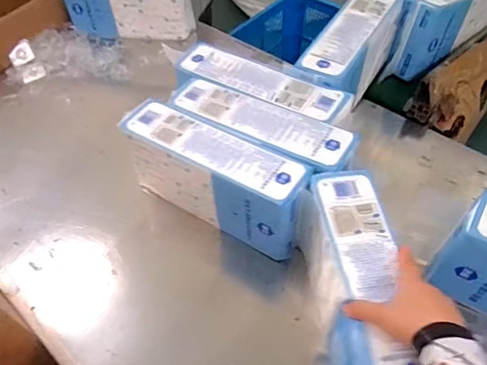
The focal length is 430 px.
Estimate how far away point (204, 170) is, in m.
0.673
